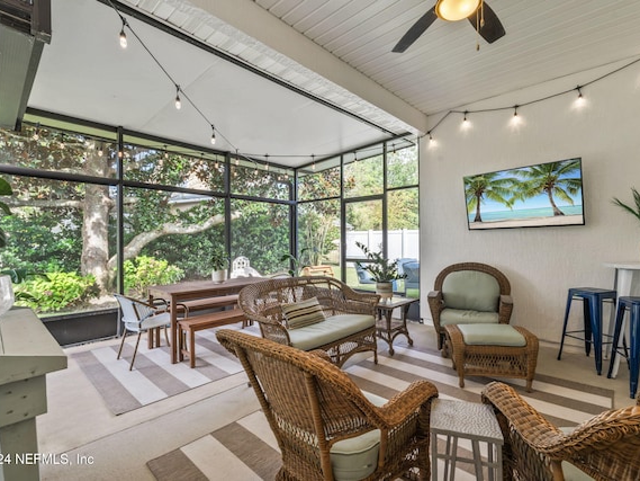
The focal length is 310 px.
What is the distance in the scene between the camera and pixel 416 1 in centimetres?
242

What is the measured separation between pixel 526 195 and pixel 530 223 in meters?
0.34

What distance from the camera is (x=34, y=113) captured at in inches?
152

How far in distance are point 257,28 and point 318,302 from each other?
2.60 m

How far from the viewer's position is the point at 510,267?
3907 millimetres

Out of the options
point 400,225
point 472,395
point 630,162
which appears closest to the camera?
point 472,395

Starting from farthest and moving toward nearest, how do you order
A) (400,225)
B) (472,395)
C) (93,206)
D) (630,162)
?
(400,225)
(93,206)
(630,162)
(472,395)

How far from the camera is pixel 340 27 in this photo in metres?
2.76

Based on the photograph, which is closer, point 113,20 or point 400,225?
point 113,20

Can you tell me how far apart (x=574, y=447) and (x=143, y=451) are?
2.22 m

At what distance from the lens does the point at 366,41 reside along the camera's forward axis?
2938mm

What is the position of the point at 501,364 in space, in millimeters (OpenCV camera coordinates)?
(1558, 1062, 2600)

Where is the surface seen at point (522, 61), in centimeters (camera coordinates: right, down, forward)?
(218, -192, 325)

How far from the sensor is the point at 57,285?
4001mm

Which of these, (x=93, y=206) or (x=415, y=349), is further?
(x=93, y=206)

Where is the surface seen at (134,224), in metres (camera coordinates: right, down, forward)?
(-2.70, -0.23, 4.60)

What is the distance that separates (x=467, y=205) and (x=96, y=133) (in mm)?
5162

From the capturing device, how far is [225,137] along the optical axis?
500 cm

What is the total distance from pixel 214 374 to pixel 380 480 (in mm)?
2266

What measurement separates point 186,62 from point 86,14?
80 cm

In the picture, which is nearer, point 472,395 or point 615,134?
point 472,395

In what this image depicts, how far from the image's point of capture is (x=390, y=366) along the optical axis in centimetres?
310

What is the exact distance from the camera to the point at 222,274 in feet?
13.8
